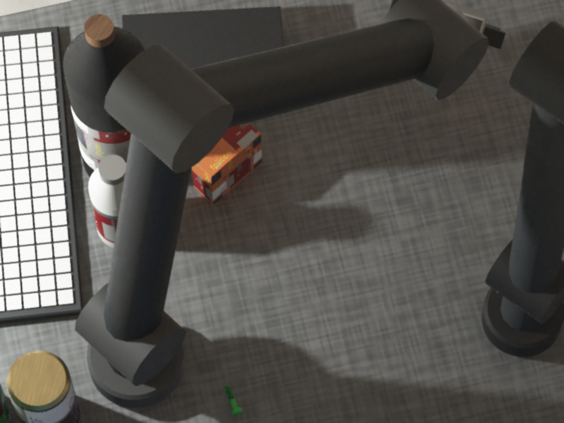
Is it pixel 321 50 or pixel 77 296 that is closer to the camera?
pixel 321 50

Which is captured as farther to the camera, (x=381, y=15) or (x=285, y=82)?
(x=381, y=15)

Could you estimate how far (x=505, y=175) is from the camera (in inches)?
101.04

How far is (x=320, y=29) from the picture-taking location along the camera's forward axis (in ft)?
8.672

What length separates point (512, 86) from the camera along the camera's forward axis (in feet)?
6.261

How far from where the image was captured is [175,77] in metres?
2.014

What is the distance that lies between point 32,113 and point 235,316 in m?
0.337

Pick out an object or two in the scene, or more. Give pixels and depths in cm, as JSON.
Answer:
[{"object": "can", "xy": [42, 389], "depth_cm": 234.0}, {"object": "bolt", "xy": [233, 401], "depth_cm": 245.3}]

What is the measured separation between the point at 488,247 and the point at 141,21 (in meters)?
0.473

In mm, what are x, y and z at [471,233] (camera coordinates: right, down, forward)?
(213, 25, 2538)

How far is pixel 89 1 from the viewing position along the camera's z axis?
266.1 cm

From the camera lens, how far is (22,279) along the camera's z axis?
2.502m

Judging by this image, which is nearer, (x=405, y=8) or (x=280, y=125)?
(x=405, y=8)

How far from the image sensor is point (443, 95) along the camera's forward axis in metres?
2.287

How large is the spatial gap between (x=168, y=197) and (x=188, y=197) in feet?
1.457

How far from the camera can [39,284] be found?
2.503 meters

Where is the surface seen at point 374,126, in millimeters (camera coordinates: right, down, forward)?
(106, -97, 2592)

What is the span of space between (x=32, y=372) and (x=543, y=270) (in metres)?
0.538
